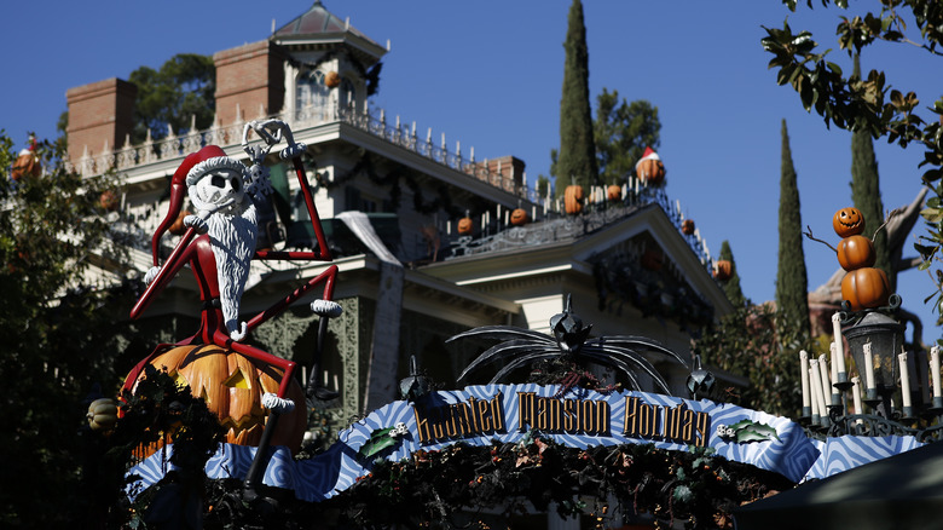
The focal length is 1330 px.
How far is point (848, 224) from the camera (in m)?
13.062
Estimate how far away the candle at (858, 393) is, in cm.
1181.2
